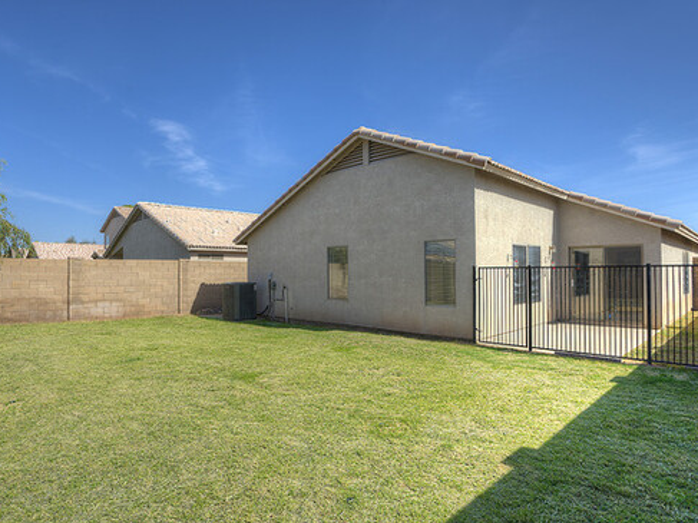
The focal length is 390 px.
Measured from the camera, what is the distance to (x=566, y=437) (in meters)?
4.00

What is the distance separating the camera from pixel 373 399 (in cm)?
521

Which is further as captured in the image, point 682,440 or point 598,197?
point 598,197

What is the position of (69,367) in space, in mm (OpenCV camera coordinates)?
(-5095, 1932, 7025)

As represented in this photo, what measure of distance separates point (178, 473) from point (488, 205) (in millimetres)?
8785

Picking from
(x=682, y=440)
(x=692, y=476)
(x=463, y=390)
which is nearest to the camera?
(x=692, y=476)

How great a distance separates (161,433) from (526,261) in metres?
10.3

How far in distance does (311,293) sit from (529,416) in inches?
357

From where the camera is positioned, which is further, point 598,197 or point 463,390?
point 598,197

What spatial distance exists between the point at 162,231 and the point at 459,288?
685 inches

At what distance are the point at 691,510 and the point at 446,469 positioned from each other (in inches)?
65.7

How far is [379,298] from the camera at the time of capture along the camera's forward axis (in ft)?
36.5

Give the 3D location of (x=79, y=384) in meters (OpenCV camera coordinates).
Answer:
(-4.13, 1.89, 5.91)

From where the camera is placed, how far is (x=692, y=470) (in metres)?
3.35

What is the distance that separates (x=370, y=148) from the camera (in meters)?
11.3

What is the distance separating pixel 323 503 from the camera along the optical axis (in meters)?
2.81

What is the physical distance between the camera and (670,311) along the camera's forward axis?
1254 cm

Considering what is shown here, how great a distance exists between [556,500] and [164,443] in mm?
3468

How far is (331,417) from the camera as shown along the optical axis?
4.52 metres

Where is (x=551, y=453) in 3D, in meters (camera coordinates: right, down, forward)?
(1.86, 1.77, 3.64)

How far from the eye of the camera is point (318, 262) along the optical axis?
12755 mm

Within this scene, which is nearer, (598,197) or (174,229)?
(598,197)

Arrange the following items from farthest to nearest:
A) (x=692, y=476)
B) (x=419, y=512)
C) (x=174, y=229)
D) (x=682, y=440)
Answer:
(x=174, y=229) → (x=682, y=440) → (x=692, y=476) → (x=419, y=512)
